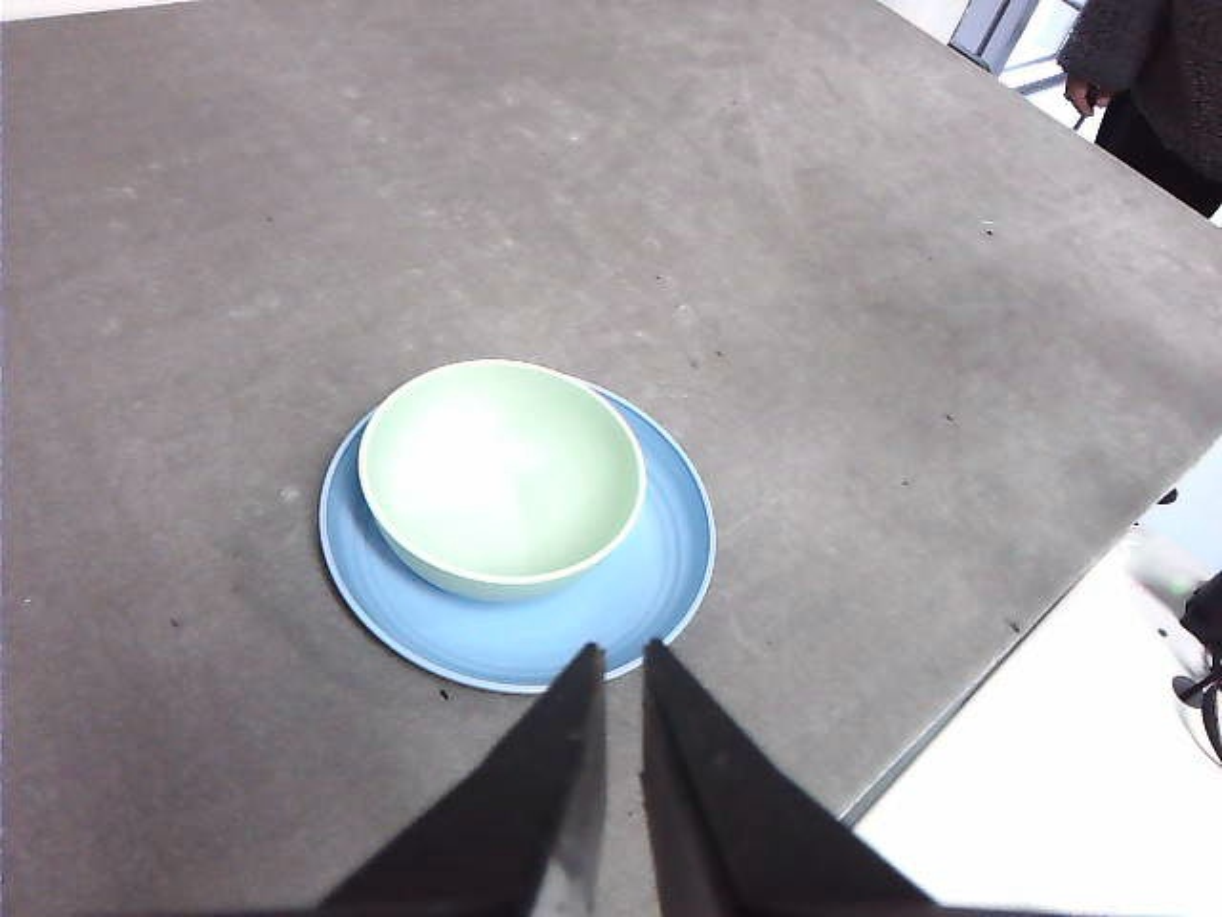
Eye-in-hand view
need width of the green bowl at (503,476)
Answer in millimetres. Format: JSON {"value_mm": 142}
